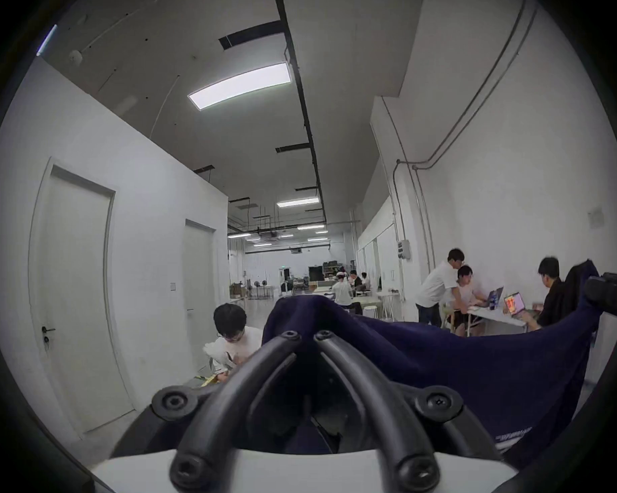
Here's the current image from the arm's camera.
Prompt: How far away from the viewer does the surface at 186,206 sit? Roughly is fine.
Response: 2.4 m

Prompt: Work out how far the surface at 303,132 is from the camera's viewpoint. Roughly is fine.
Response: 4.7 m

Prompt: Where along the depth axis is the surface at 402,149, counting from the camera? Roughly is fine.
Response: 3.2 m

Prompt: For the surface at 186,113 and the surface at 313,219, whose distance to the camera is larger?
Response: the surface at 313,219

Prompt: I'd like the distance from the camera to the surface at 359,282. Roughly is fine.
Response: 6.7 m

